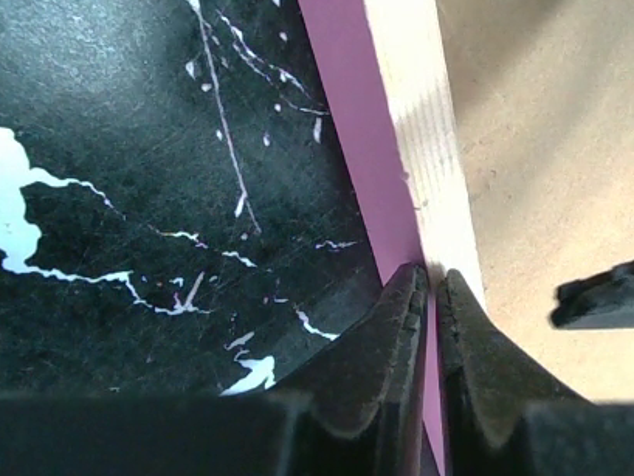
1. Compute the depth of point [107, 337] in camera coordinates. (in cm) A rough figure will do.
13 centimeters or so.
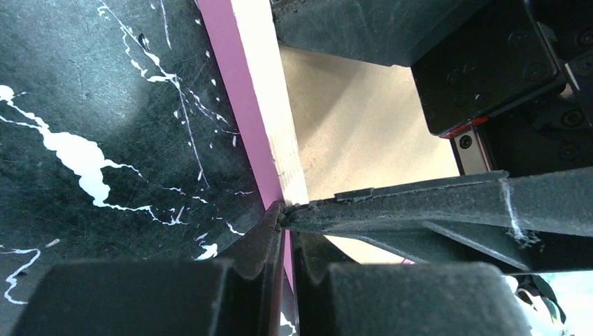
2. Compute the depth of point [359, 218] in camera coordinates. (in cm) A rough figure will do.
8 centimeters or so.
